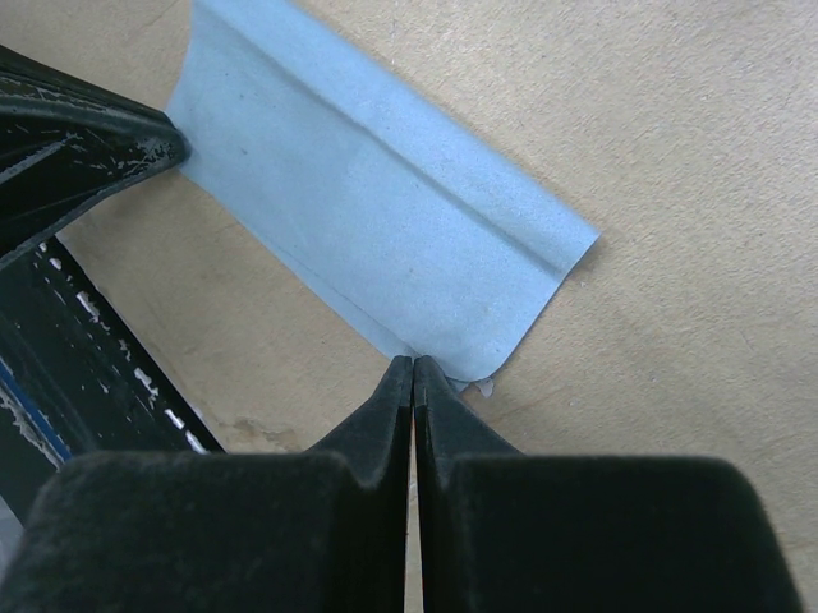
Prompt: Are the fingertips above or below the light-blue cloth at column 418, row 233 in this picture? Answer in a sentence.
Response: In the picture, the fingertips are below the light-blue cloth at column 418, row 233.

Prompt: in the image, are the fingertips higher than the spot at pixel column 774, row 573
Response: Yes.

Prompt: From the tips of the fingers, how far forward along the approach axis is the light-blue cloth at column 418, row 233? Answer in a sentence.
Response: The axial distance from the jaws to the light-blue cloth at column 418, row 233 is 1.1 in.

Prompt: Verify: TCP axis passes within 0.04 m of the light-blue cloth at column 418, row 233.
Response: Yes

